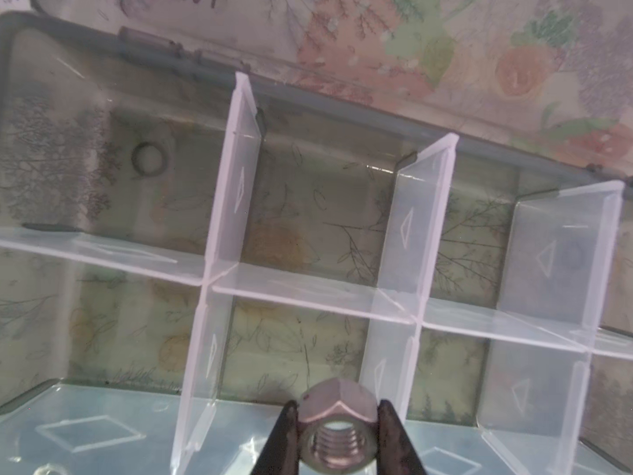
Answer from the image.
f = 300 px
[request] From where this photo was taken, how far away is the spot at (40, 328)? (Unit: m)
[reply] about 0.148 m
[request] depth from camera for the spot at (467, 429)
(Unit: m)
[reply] about 0.157 m
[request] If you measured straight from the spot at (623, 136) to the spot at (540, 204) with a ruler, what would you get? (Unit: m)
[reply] about 0.091 m
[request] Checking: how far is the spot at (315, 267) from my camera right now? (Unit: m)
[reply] about 0.156 m
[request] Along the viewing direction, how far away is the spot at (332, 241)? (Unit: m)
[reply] about 0.156 m
